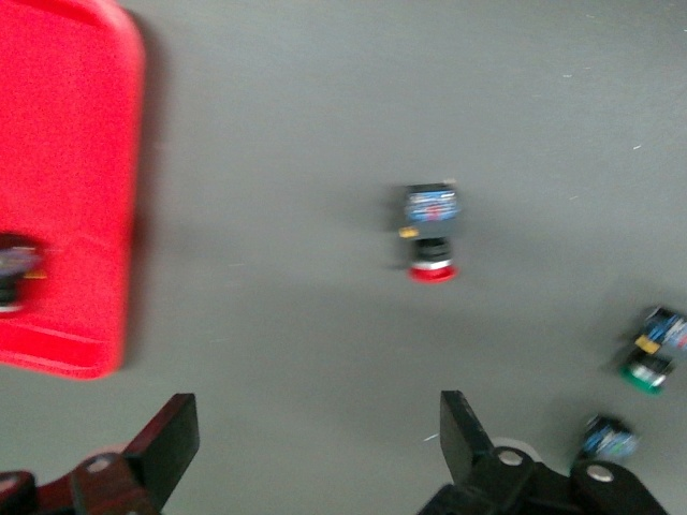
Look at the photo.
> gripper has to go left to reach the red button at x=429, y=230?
no
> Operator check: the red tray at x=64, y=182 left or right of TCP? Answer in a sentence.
That's left.
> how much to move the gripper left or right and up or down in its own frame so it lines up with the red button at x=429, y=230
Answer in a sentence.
The gripper should go 7.6 centimeters to the right and 7.3 centimeters up.
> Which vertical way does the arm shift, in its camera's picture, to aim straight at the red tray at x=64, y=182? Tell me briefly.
Needs to go up.
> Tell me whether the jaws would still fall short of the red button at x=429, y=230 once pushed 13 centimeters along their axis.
yes
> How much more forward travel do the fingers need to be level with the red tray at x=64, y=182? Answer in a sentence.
That'd be 19.4 centimeters.
